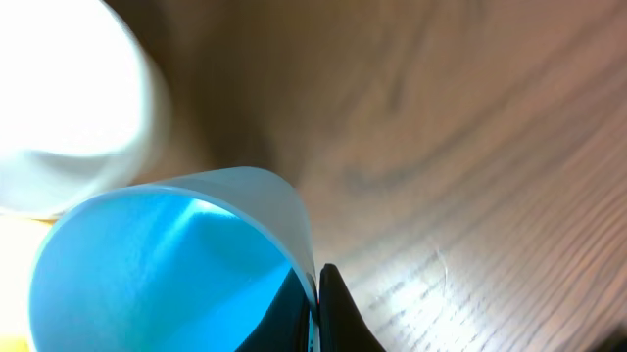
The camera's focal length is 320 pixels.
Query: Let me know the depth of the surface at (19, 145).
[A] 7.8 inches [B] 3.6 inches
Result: [A]
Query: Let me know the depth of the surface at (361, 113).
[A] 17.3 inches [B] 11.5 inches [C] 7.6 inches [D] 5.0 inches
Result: [C]
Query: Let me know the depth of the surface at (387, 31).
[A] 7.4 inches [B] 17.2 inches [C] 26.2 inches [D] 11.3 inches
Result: [A]
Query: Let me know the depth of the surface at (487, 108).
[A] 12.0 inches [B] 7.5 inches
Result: [B]
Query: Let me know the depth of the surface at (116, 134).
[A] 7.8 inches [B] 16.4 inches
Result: [A]
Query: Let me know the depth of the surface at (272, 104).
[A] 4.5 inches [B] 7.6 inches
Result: [B]
